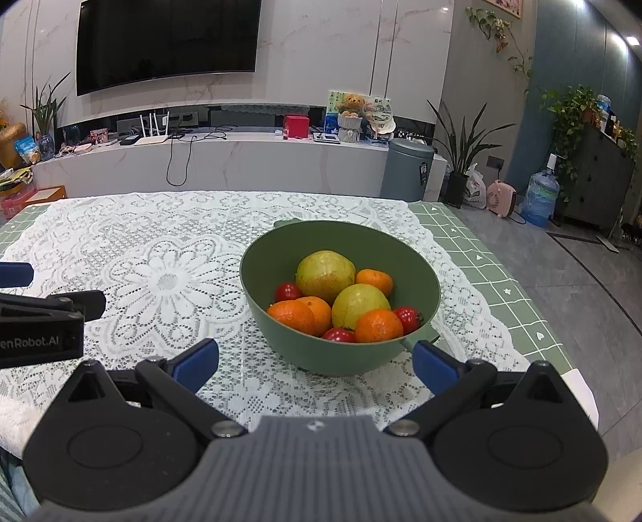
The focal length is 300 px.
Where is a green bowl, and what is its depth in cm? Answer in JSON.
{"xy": [271, 262], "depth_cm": 33.5}
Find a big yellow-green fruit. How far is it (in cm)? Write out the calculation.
Position in the image: (362, 298)
Edges: (332, 318), (381, 291)
Apparent size = √((381 − 332)² + (318 − 291)²) = 56 px
Physical size ≈ 5.5 cm
Depth = focal length × physical size / apparent size = 300 × 5.5 / 56 = 29.5 cm
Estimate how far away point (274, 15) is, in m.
1.252
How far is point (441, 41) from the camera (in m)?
1.395
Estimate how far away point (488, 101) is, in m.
1.626
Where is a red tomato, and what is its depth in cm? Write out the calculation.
Position in the image: (288, 290)
Edges: (275, 293), (299, 289)
Apparent size = √((299 − 275)² + (293 − 289)²) = 24 px
Physical size ≈ 2.8 cm
Depth = focal length × physical size / apparent size = 300 × 2.8 / 24 = 35.0 cm
